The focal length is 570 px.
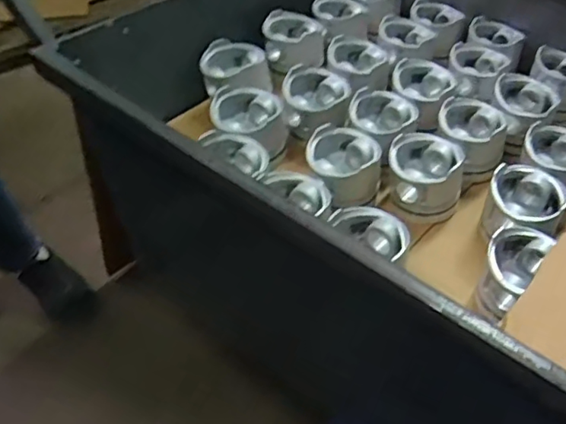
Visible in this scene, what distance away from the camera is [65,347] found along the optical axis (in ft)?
4.347

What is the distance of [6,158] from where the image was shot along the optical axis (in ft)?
6.813

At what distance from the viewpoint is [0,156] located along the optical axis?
207.7 centimetres

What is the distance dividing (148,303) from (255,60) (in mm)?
728

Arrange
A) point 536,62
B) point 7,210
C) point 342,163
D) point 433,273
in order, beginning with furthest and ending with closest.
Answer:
point 7,210
point 536,62
point 342,163
point 433,273

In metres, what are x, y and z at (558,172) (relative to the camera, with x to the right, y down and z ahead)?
(0.389, -0.058, 0.742)

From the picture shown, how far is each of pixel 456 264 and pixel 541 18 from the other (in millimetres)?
556

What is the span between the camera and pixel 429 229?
787mm

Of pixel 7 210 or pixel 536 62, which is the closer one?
pixel 536 62

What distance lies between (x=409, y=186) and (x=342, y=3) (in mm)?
494

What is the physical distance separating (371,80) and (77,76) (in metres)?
0.505

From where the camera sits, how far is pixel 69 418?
124.8 cm

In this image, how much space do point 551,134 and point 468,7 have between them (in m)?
0.444

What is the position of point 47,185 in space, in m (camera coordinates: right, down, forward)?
(-0.777, -0.089, 2.133)

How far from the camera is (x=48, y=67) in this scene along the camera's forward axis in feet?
2.652

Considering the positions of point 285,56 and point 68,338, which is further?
point 68,338

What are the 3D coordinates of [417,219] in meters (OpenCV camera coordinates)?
(0.195, 0.011, 0.795)

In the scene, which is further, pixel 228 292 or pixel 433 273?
pixel 228 292

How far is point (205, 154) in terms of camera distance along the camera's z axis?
0.660 meters

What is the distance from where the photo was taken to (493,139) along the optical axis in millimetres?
809

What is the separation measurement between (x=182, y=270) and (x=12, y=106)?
1.284 meters

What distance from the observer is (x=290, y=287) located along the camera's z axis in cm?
91.0

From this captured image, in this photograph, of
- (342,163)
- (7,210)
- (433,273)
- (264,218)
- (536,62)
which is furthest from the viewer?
(7,210)
